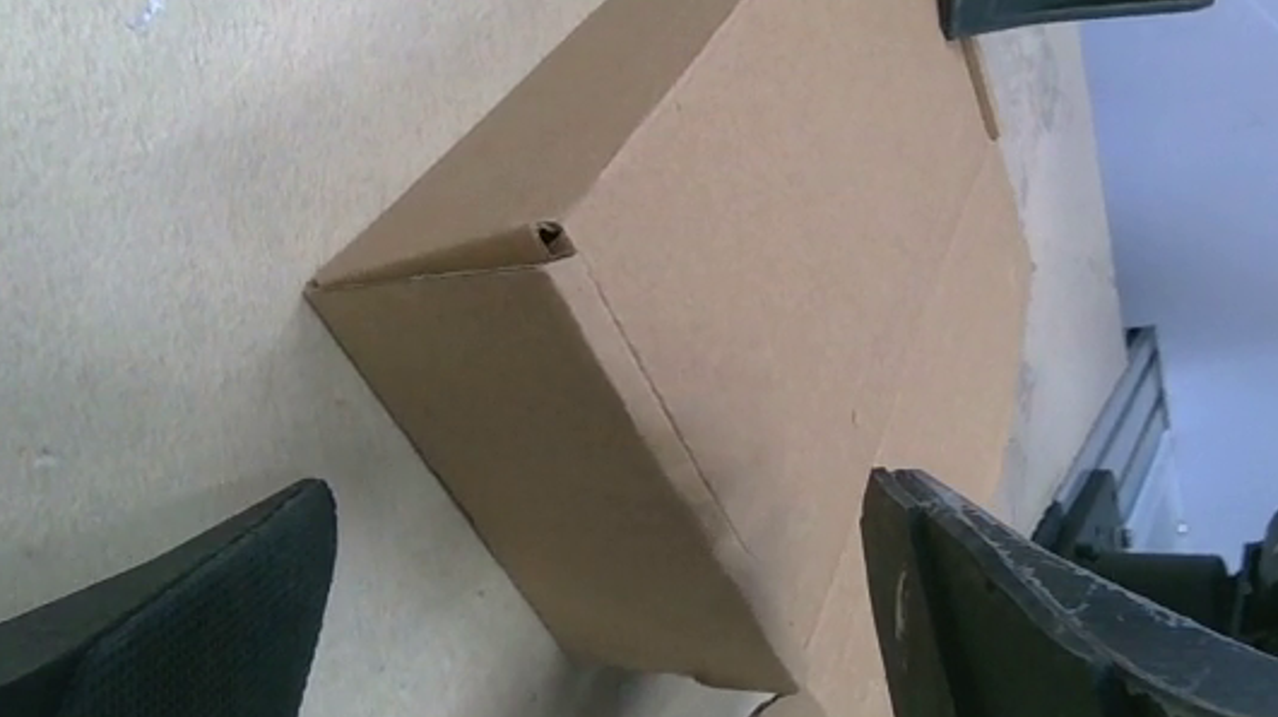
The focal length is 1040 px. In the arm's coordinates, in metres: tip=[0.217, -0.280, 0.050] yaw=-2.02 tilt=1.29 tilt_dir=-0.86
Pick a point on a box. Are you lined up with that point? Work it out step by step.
Box: at (677, 304)
Where the gripper would land if lowered vertically: (612, 489)
Error right in the image ~ -0.001 m
Error up in the image ~ 0.025 m
Image right, in the arm's axes = (cos(yaw), sin(yaw)) = (cos(-2.02), sin(-2.02)) = (-0.434, -0.901)
Image up, in the arm's axes = (-sin(yaw), cos(yaw)) = (0.901, -0.434)
Move = error right * image right + error up * image up = -0.001 * (-0.434, -0.901) + 0.025 * (0.901, -0.434) = (0.023, -0.010) m
New position = tip + move = (0.217, -0.280) + (0.023, -0.010) = (0.240, -0.290) m
Length of the move = sqrt(0.023**2 + (-0.010)**2) = 0.025 m
Lined up (within 0.02 m)? 0.025 >= 0.02, so no
